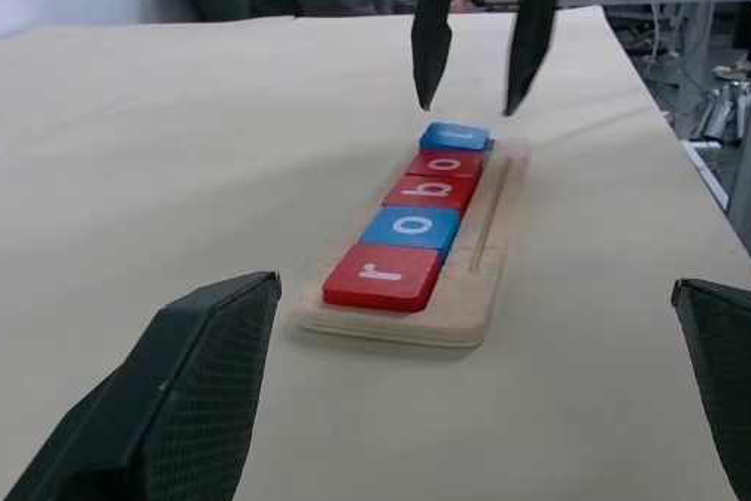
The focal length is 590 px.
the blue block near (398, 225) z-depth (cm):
21.1
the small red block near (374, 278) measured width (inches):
1.3
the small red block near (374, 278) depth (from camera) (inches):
7.2
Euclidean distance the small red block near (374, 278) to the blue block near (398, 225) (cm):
3.5
